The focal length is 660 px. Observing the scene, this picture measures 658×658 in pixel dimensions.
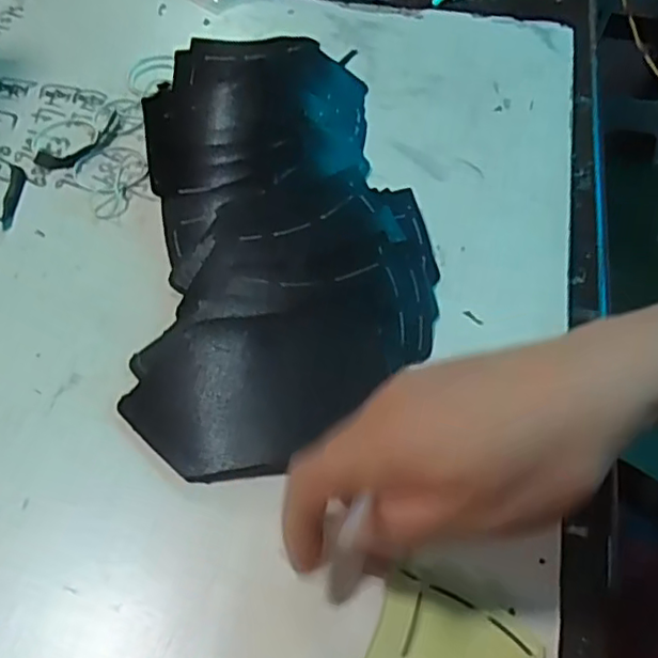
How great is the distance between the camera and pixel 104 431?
0.329 meters

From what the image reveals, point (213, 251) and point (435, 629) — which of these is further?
point (213, 251)

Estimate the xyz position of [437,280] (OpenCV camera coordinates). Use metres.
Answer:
(0.063, -0.028, 0.384)

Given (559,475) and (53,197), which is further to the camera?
(53,197)

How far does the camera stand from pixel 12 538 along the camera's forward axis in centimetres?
30.1

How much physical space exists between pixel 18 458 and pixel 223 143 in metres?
0.216

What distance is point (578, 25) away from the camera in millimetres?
546

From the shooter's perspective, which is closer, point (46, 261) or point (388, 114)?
point (46, 261)

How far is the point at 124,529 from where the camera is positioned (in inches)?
11.96

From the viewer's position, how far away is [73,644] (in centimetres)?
27.6

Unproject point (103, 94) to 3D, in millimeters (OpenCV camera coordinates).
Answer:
(-170, -177, 496)

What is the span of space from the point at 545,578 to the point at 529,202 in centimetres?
23.9

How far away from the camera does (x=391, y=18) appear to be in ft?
1.803

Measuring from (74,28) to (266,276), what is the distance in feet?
1.130

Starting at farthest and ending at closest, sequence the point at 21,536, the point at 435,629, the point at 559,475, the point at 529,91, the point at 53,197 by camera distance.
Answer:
the point at 529,91 > the point at 53,197 > the point at 21,536 > the point at 435,629 > the point at 559,475

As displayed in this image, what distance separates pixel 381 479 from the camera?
231 mm

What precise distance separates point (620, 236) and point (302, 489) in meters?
1.324

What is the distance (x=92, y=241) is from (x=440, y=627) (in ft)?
0.972

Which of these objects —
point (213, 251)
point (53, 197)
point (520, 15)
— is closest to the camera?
point (213, 251)

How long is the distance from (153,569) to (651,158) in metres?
1.536

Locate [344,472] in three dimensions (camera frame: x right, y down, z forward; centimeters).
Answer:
(0.6, 5.2, 24.0)

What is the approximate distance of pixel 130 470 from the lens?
12.48 inches

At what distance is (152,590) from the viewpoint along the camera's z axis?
28.9 cm
